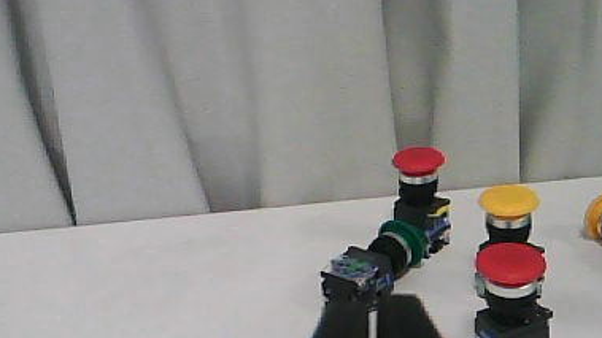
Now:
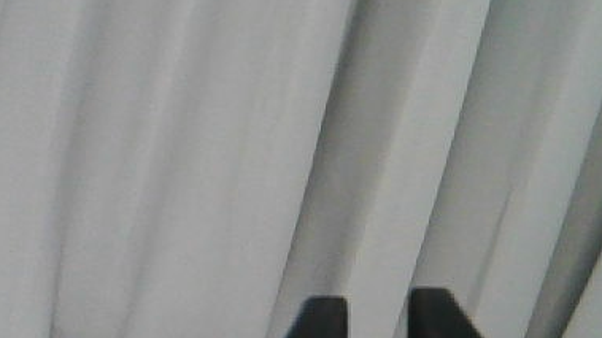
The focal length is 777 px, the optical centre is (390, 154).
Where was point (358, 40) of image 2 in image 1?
out of view
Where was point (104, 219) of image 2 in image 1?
[189, 18]
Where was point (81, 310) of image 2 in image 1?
[208, 115]
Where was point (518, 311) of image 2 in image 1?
out of view
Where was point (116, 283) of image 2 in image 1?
[228, 77]
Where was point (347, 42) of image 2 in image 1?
out of view
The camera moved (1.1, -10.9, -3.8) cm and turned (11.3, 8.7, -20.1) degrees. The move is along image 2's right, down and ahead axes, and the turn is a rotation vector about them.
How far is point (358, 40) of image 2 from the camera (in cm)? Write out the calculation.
Same point in image 1: out of view, so can't triangulate
Depth ≈ 63.8 cm
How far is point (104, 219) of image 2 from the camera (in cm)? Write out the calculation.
Same point in image 1: (189, 18)
Lens distortion: small
Corrected for the turn = (189, 18) rotated by (-11.3, -8.7, 20.1) degrees = (101, 84)
Parallax in y = 84 - 219 = -135 px
Pixels from centre = 84 - 154 = -70 px
Depth = (focal length · move down - pixels from centre · move ahead) / parallax = (777 · (-10.9) - (-70) · (-3.8)) / (-135) = (-8469.3 - 266) / (-135) = -8735.3 / (-135) = 64.7 cm
